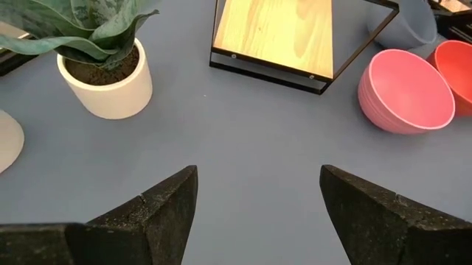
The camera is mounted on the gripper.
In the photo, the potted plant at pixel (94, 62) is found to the left of the gripper.
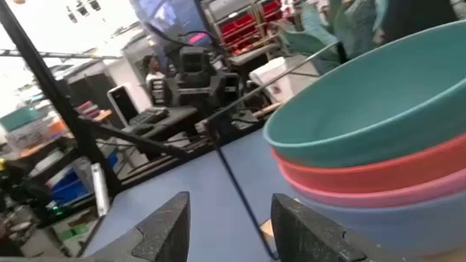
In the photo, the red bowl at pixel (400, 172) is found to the right of the gripper.
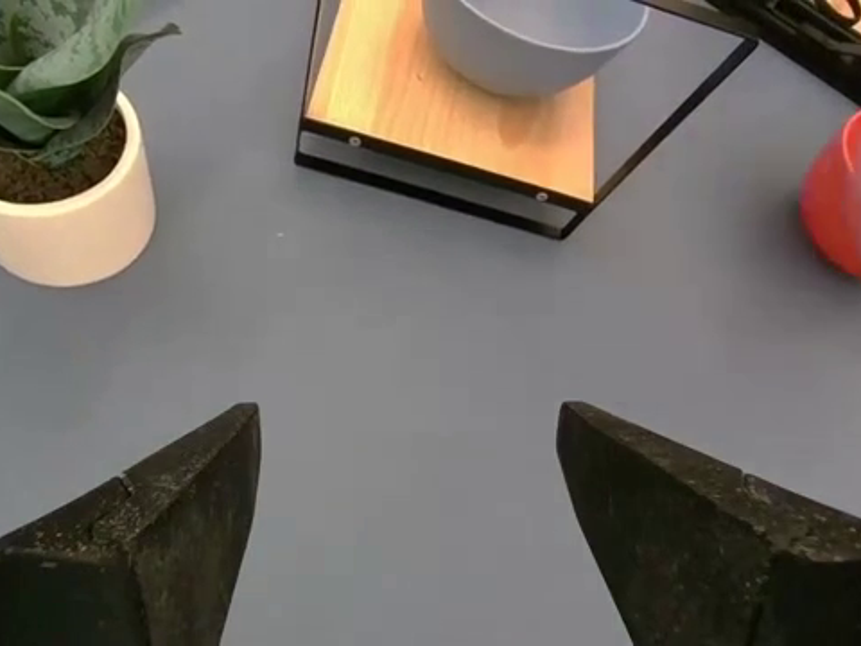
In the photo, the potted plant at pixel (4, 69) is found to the left of the gripper.
